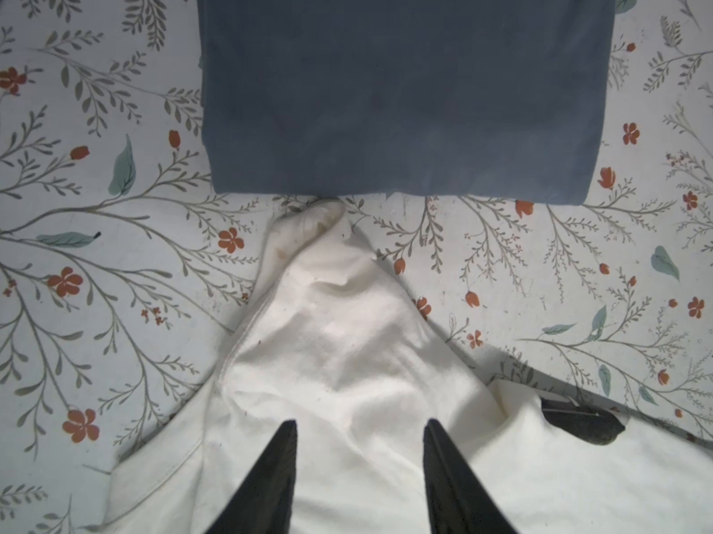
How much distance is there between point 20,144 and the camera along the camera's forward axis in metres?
0.17

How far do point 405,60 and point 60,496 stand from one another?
0.30 meters

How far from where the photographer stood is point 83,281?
17.0cm

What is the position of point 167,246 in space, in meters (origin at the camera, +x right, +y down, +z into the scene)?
(-0.111, -0.011, 0.177)

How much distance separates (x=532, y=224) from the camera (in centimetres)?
21.7

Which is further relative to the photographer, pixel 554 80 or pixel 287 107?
pixel 554 80

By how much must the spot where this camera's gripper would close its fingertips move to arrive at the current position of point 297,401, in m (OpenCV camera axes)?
(-0.037, 0.027, 0.093)

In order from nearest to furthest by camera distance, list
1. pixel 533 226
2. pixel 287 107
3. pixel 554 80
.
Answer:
1. pixel 287 107
2. pixel 554 80
3. pixel 533 226

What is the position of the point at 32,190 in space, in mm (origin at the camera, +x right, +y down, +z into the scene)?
(-179, -40, 166)

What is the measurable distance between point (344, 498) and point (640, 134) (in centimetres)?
33.1

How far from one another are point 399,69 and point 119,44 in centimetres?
16.1

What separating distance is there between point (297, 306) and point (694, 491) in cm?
34.5

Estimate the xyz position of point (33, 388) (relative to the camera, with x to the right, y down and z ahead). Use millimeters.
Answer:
(-178, 63, 166)

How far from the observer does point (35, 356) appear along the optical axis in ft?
0.55

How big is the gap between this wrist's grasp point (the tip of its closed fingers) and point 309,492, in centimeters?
13.0

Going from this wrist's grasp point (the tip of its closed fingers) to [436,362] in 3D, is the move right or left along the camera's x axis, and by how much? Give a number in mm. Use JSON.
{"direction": "right", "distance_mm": 54}

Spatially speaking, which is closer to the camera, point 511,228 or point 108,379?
point 108,379

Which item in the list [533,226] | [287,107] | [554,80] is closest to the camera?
[287,107]

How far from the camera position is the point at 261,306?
182 mm

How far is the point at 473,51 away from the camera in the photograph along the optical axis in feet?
0.59

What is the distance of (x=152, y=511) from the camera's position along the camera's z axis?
0.575 feet

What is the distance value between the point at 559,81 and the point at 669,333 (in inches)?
8.07

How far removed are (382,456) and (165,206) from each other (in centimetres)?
19.6

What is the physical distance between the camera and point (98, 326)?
17.1 cm

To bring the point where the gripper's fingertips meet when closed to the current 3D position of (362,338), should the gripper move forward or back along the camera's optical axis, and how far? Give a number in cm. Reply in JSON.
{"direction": "forward", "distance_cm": 9.9}

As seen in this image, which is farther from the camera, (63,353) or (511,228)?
(511,228)

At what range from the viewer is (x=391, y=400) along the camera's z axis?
0.20 metres
